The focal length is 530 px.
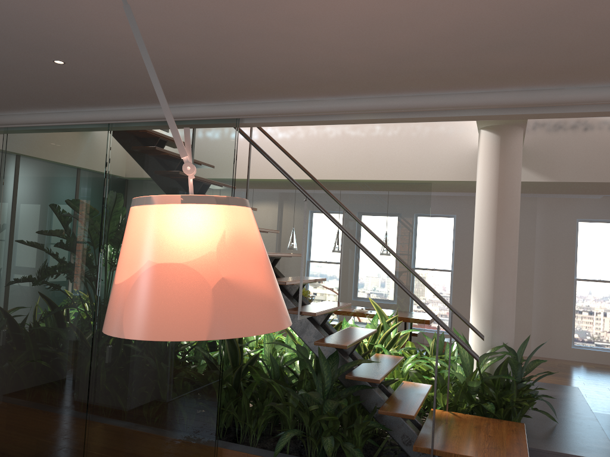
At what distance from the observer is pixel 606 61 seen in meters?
2.05

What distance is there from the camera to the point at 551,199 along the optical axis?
890cm

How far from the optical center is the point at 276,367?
11.8 ft

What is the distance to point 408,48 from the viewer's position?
80.2 inches

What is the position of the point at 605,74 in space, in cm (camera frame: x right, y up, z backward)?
(124, 64, -219)

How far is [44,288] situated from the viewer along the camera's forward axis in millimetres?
3486

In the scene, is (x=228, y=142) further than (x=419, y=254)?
No

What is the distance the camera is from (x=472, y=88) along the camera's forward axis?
8.08ft

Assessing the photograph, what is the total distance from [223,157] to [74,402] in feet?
5.99

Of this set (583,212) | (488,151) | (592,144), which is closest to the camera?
(488,151)

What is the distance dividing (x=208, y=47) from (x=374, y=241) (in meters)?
3.39

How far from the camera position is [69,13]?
1.90m

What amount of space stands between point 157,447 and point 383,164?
321 cm

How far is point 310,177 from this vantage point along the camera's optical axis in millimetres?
3963

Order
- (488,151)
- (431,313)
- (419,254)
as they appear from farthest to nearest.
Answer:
(419,254), (488,151), (431,313)

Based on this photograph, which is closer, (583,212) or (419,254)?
(419,254)

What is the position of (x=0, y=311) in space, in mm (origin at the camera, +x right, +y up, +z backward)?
(-2085, -569, -3614)

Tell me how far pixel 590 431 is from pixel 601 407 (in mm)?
2493

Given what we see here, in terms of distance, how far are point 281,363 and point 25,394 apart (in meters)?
1.70

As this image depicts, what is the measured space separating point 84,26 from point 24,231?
2.05m

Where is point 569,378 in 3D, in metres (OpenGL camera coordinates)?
(3.66, -2.07, -7.30)

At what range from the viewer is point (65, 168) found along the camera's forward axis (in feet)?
11.4

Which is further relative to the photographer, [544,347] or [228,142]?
[544,347]
